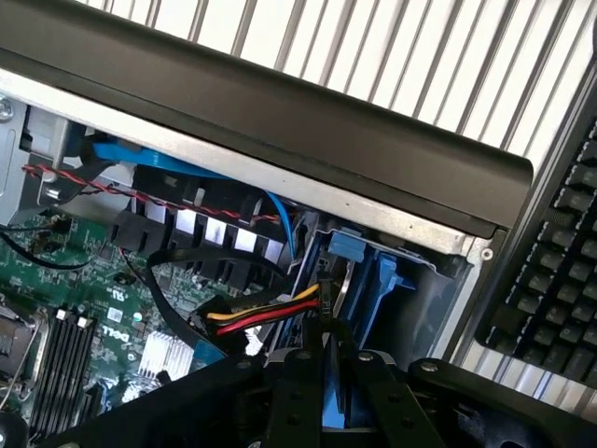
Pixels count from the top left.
The estimated distance from the point at (x=35, y=87) to the blue drive-bay brackets at (x=372, y=271) is 18.9 centimeters.
Between the blue drive-bay brackets at (x=372, y=271) and the point at (x=96, y=355), the one that lies farther from the camera is the point at (x=96, y=355).
Between the point at (x=491, y=418) and the point at (x=360, y=156), the object deeper in the scene is the point at (x=360, y=156).
Between the point at (x=35, y=87) and the point at (x=121, y=393), the greater distance from the camera belongs to the point at (x=121, y=393).
In camera coordinates, the point at (x=508, y=382) has a depth of 34.0 centimeters.
The camera sees the point at (x=394, y=315) at a depth of 23.6 centimeters.
The distance from the point at (x=121, y=393) to the point at (x=394, y=315) is 27.9 centimeters.
